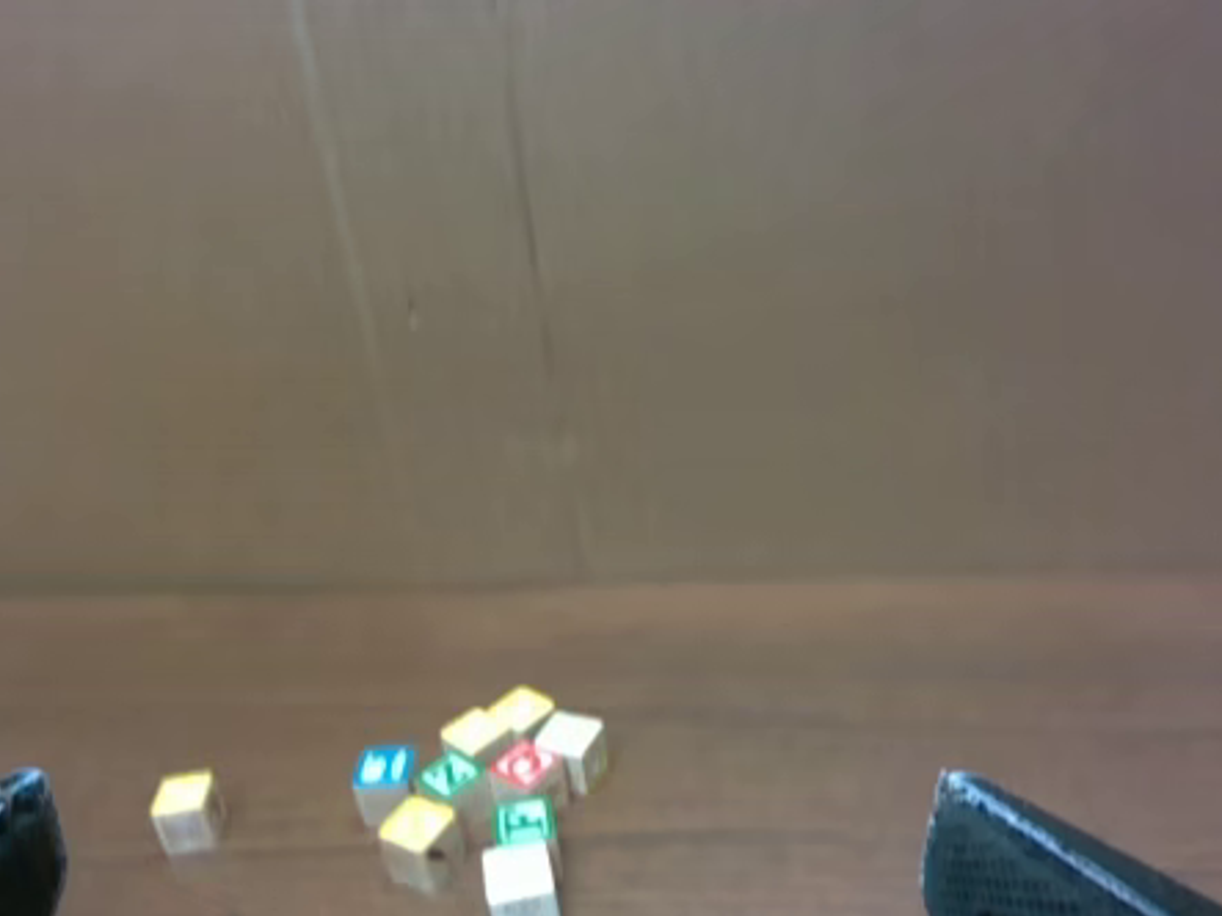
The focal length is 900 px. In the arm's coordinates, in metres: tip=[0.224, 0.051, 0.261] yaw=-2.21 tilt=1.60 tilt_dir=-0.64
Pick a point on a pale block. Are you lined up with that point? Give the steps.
Pale block: pixel (517, 864)
Going straight down, the gripper lands: below the image
Error right in the image ≈ -0.034 m
Error up in the image ≈ 0.240 m
Image right, in the arm's axes = (cos(yaw), sin(yaw)) = (cos(-2.21), sin(-2.21)) = (-0.597, -0.803)
Image up, in the arm's axes = (-sin(yaw), cos(yaw)) = (0.803, -0.597)
Move = error right · image right + error up · image up = -0.034 · (-0.597, -0.803) + 0.240 · (0.803, -0.597) = (0.213, -0.116) m
Target = tip + move = (0.224, 0.051) + (0.213, -0.116) = (0.437, -0.065) m
Distance to move = √(0.213² + (-0.116)²) = 0.243 m
Lined up (within 0.02 m)? 0.243 ≥ 0.02, so no
